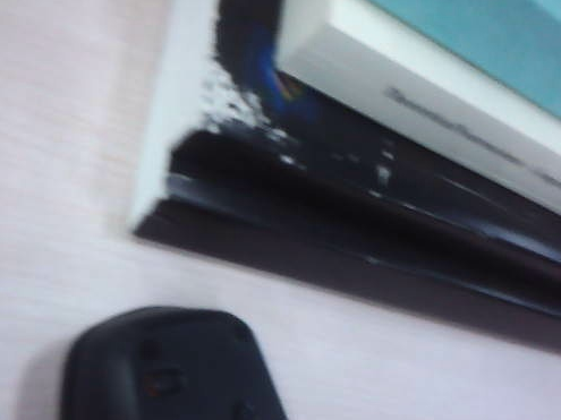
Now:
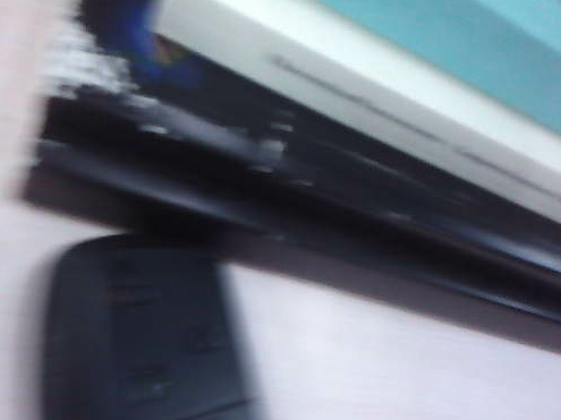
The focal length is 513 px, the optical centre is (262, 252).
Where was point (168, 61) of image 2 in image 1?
[290, 97]
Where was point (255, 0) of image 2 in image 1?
[384, 38]
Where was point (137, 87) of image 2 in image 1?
[269, 121]
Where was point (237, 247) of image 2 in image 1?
[326, 273]
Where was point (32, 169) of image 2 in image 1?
[160, 202]
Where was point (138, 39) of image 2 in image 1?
[265, 76]
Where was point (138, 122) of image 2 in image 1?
[272, 154]
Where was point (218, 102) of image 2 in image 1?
[336, 133]
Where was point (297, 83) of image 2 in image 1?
[404, 114]
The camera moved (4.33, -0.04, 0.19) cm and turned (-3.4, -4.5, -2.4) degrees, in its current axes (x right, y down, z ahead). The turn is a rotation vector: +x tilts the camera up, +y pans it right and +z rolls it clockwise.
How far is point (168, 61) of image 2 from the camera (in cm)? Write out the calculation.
In image 1: (290, 97)
Lens distortion: small
Corrected for the turn = (290, 97) rotated by (3.4, 4.5, 2.4) degrees = (339, 64)
Disparity in x = 339 - 168 = 171 px
Pixels from centre = 339 - 262 = 77 px
Depth = (focal length * move right - pixels from centre * move ahead) / disparity = (513 * 4.33 - 77 * 0.19) / 171 = (2221.29 - 14.63) / 171 = 2206.66 / 171 = 12.9 cm
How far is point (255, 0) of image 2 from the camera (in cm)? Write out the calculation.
In image 1: (384, 38)
Lens distortion: small
Corrected for the turn = (384, 38) rotated by (3.4, 4.5, 2.4) degrees = (442, 2)
Disparity in x = 442 - 255 = 187 px
Pixels from centre = 442 - 262 = 180 px
Depth = (focal length * move right - pixels from centre * move ahead) / disparity = (513 * 4.33 - 180 * 0.19) / 187 = (2221.29 - 34.2) / 187 = 2187.09 / 187 = 11.7 cm
